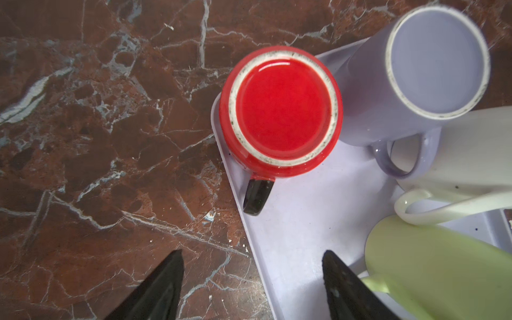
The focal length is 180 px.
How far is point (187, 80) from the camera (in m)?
0.20
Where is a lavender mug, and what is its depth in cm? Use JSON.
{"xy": [413, 79], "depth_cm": 11.9}
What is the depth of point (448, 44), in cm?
12.1
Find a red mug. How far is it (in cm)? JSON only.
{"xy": [281, 107], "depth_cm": 11.5}
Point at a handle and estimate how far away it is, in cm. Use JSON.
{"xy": [429, 144], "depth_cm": 13.7}
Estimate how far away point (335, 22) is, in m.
0.21
